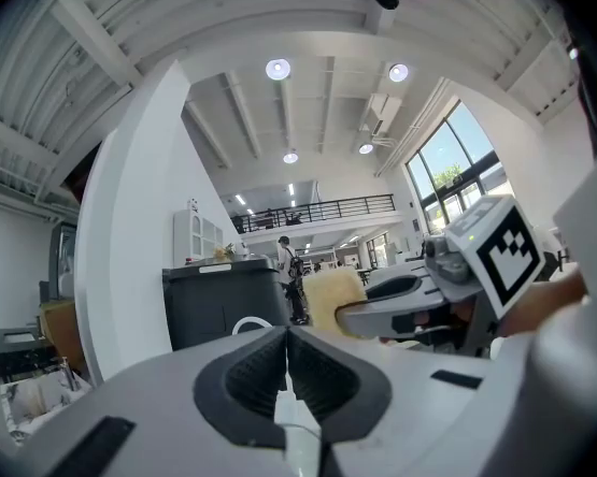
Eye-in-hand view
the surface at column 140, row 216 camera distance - 17.8 inches
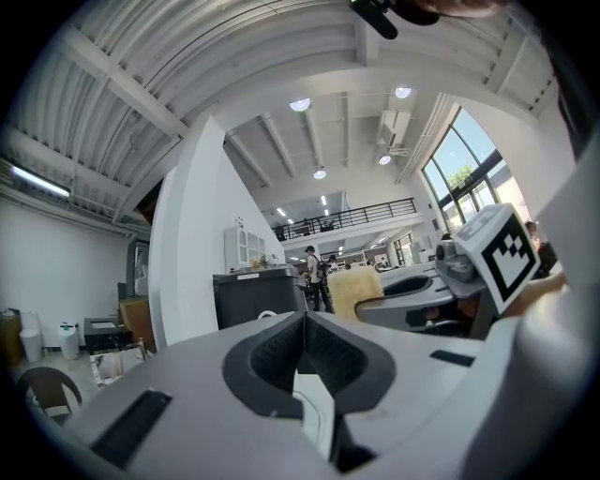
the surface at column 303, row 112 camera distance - 154.8 inches
